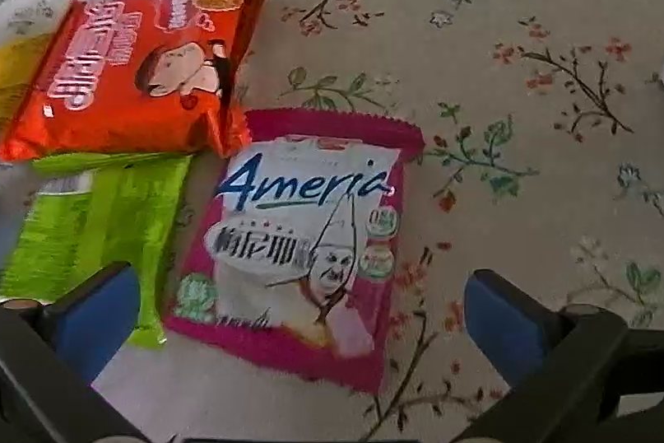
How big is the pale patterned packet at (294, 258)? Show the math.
Real size ≈ 8.4 cm
Edge pixels: (268, 366), (332, 112)
Size in the image = √((332 - 268)² + (366 - 112)²) = 262 px
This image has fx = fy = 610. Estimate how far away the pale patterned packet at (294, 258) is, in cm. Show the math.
Depth = focal length · real size / size in the image = 610 · 8.4 / 262 = 19.6 cm
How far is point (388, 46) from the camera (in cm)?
23.4
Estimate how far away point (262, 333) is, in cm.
17.3
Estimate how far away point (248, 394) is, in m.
0.173
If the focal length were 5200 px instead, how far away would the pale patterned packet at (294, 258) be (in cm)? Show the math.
Depth = focal length · real size / size in the image = 5200 · 8.4 / 262 = 166.7 cm
